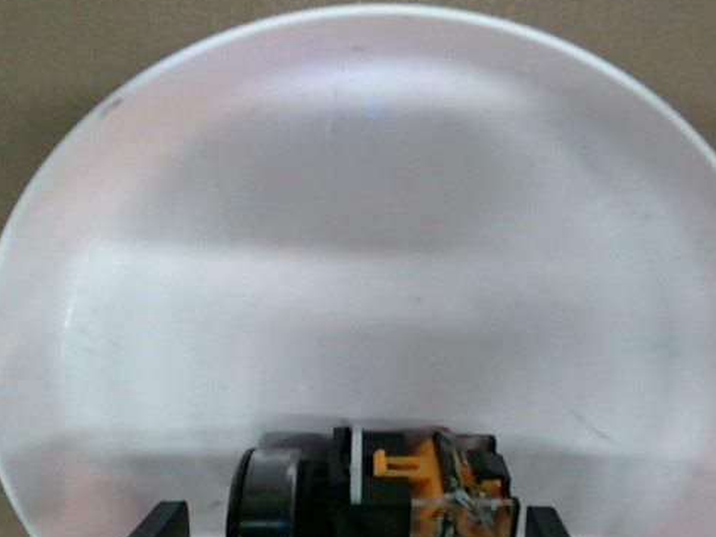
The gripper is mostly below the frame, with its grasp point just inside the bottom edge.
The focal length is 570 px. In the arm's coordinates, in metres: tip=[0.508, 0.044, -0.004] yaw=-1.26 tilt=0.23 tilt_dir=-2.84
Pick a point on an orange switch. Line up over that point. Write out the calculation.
Orange switch: pixel (367, 524)
Spot straight below the gripper: (362, 519)
Gap right in the picture ≈ 0.003 m
Gap up in the picture ≈ 0.023 m
Picture right, in the arm's axes = (cos(yaw), sin(yaw)) = (cos(-1.26), sin(-1.26)) = (0.306, -0.952)
Picture up, in the arm's axes = (-sin(yaw), cos(yaw)) = (0.952, 0.306)
Move = gap right * picture right + gap up * picture up = 0.003 * (0.306, -0.952) + 0.023 * (0.952, 0.306) = (0.023, 0.004) m
Target = tip + move = (0.508, 0.044) + (0.023, 0.004) = (0.531, 0.048) m
Distance to move = sqrt(0.023^2 + 0.004^2) = 0.023 m
Lined up before the move (within 0.02 m)? 0.023 >= 0.02, so no
